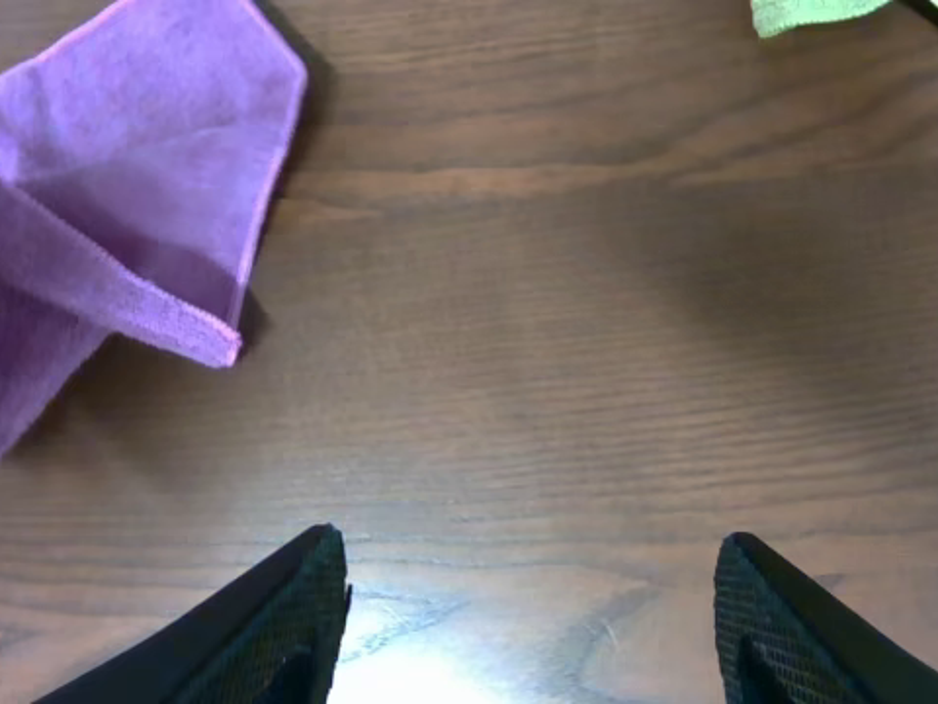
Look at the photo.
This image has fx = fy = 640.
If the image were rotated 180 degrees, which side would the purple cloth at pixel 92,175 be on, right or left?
right
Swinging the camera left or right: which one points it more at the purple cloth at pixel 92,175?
left
